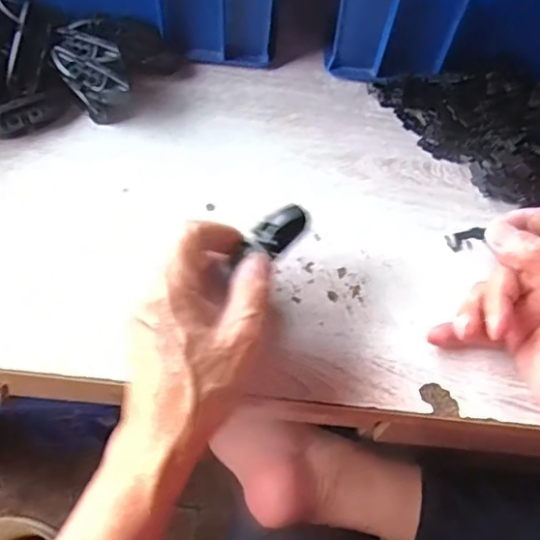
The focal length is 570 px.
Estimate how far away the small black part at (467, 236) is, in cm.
33.4
